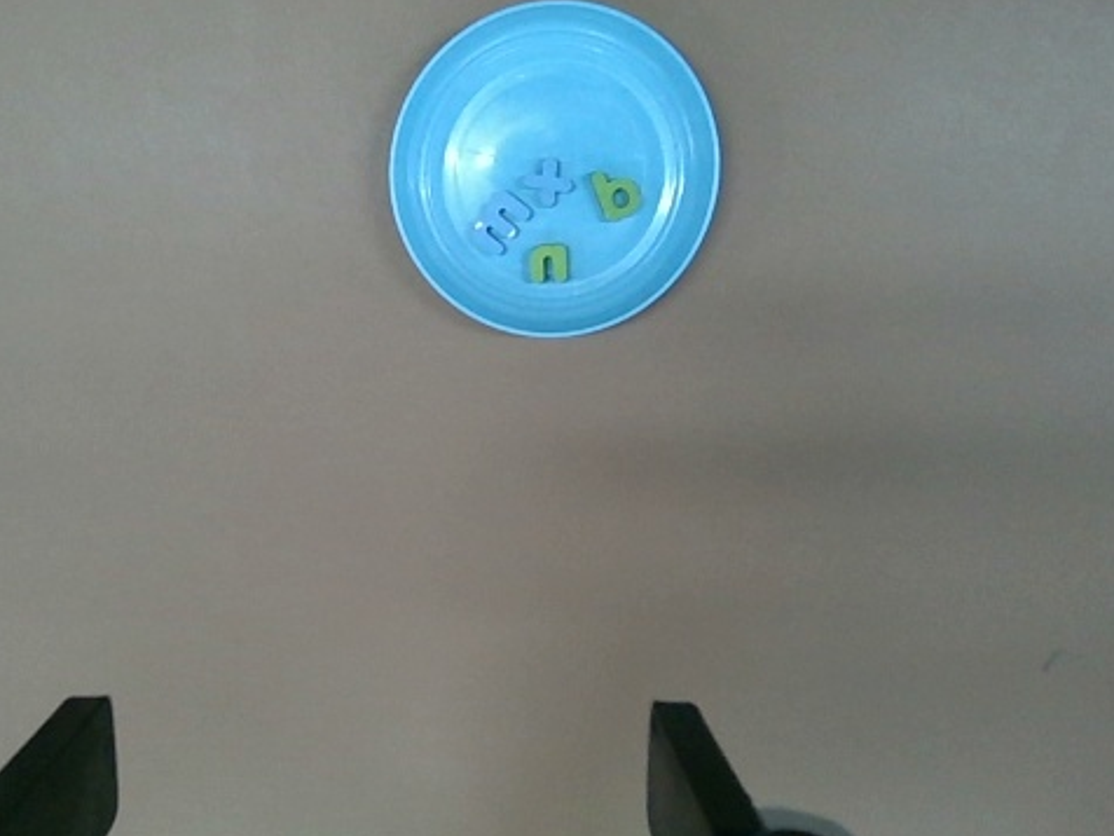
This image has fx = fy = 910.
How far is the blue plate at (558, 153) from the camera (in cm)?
53.9
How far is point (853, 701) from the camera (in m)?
0.64
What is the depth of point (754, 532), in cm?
61.4
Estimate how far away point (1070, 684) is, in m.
0.62
